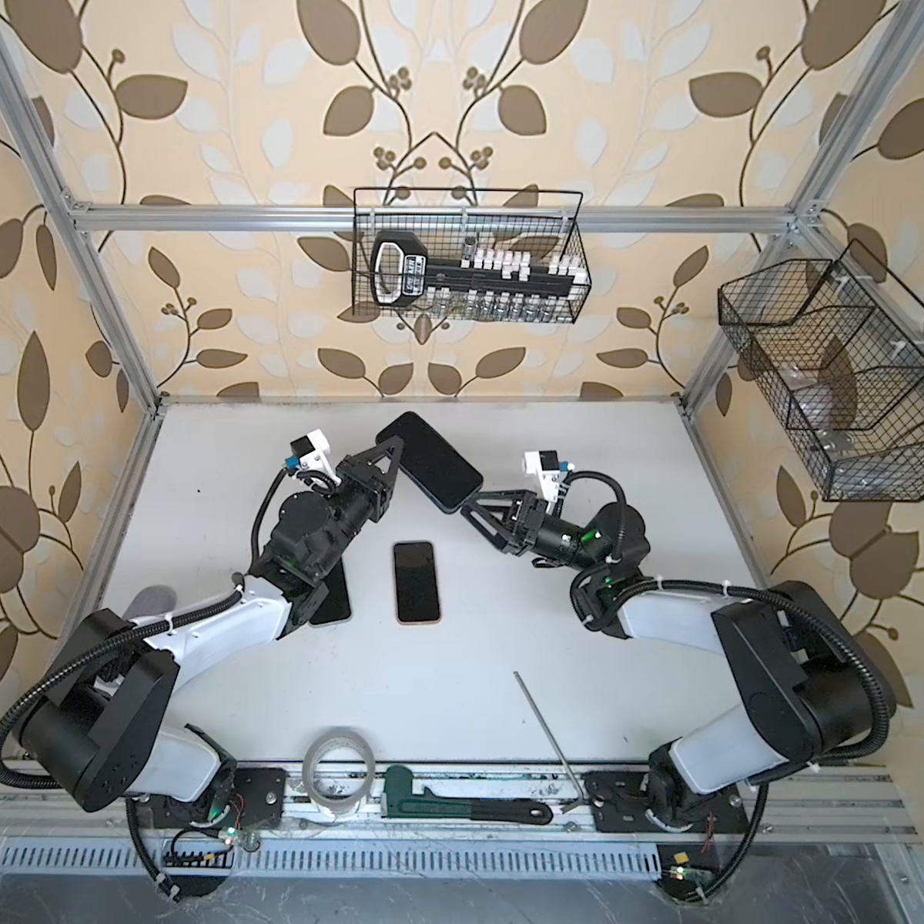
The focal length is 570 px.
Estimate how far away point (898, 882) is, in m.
0.697
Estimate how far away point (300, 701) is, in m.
1.020
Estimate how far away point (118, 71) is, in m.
0.792
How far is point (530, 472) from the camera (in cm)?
78.2
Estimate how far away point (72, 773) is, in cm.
42.7
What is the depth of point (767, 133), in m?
0.844
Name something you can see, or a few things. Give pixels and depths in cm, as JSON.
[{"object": "clear tape roll", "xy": [340, 735], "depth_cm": 77.4}, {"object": "green black pipe wrench", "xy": [400, 799], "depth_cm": 74.0}, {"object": "middle phone in pink case", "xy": [417, 584], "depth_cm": 94.7}, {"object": "black socket set holder", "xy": [499, 279], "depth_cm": 83.5}, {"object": "thin metal rod", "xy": [543, 725], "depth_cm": 81.2}]
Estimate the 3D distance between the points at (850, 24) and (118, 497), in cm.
137.1
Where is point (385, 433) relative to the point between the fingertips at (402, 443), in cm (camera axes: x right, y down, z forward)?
-2.3, -1.3, 0.0
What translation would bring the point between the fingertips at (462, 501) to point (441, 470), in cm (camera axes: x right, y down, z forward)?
-3.1, -4.4, -2.1
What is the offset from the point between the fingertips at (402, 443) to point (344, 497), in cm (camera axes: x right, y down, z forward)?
-7.4, 7.0, -6.4
